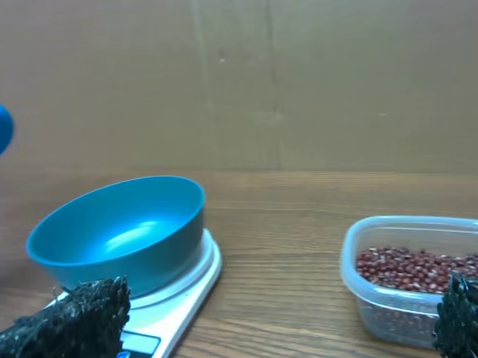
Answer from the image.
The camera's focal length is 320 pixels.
Prompt: how much distance between gripper fingers and the scale located at 163,311
Options: 26.7cm | 44.6cm
Response: 26.7cm

Prompt: Determine whether the bowl located at 123,232 is within 20cm of the end-effector fingertips.
Options: No | Yes
Response: No

